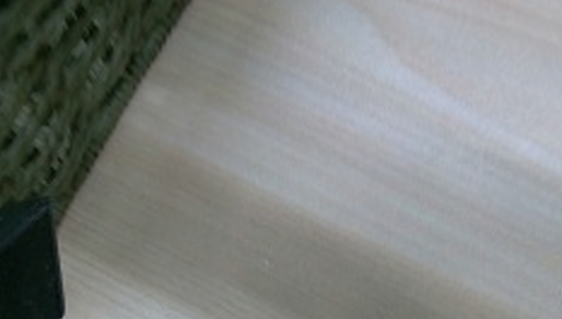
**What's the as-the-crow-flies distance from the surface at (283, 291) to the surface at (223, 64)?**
7.3 centimeters

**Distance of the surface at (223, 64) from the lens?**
16.7 centimeters

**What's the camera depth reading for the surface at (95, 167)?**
16.2 centimeters

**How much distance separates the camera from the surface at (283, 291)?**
14.7 centimeters

